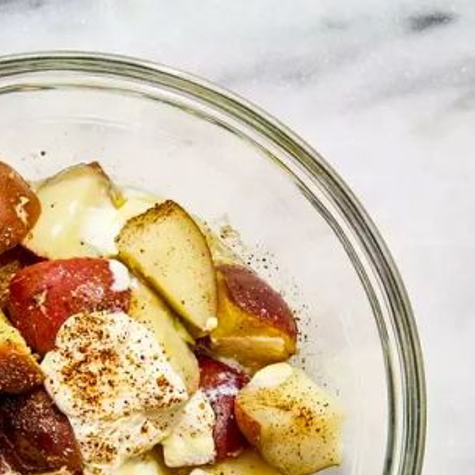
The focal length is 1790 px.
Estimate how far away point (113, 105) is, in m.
0.618
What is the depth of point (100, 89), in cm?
61.4
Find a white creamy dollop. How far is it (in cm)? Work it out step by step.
Pixel: (113, 385)
Endpoints: (82, 313), (141, 452)
Span in pixels = sqrt((141 - 82)^2 + (452 - 313)^2) = 151 px
Real span ≈ 4.7 cm
Depth = focal length * real span / span in pixels = 1790 * 4.7 / 151 = 55.7 cm
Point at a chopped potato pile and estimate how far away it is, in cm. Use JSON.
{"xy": [64, 413], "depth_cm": 55.7}
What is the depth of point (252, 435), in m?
0.564
